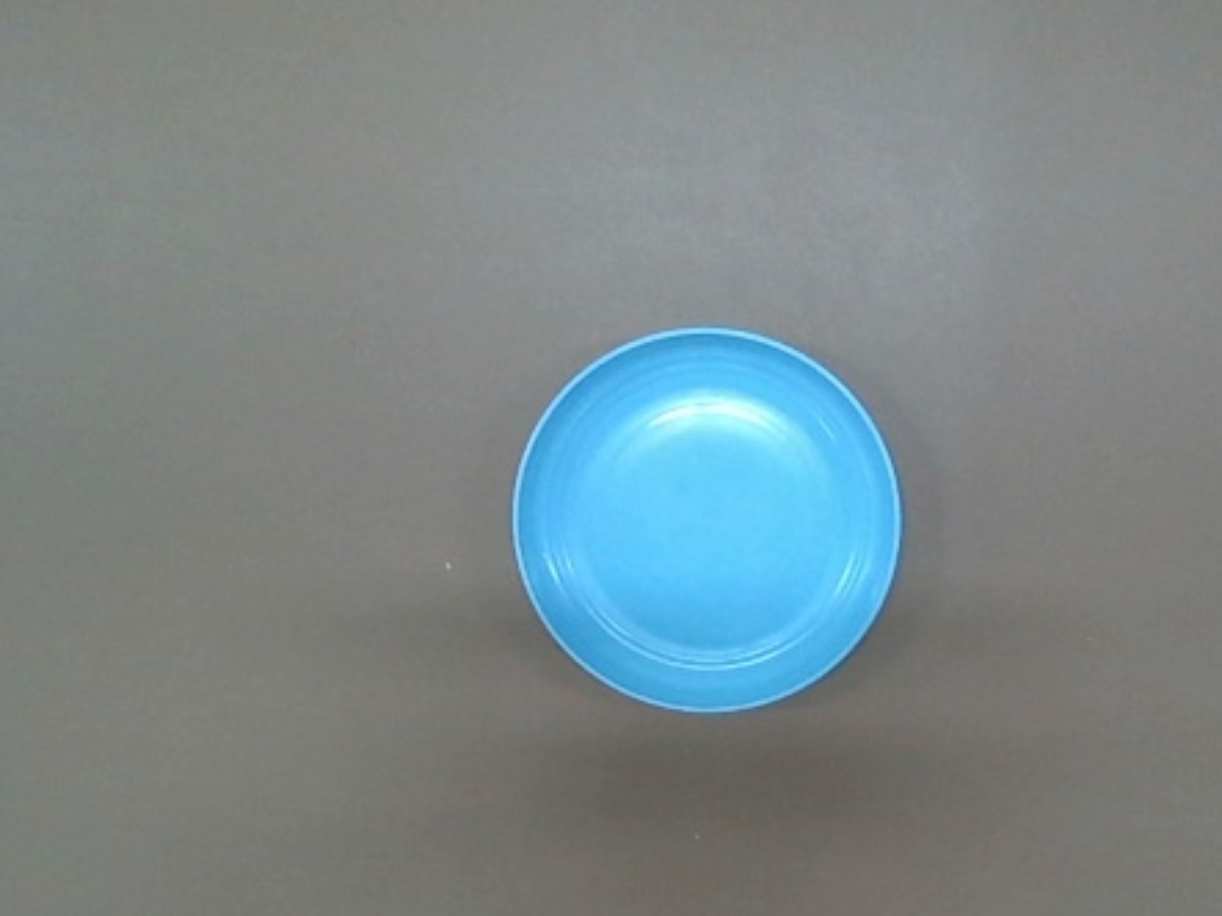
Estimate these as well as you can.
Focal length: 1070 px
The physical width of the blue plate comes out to 20 centimetres.
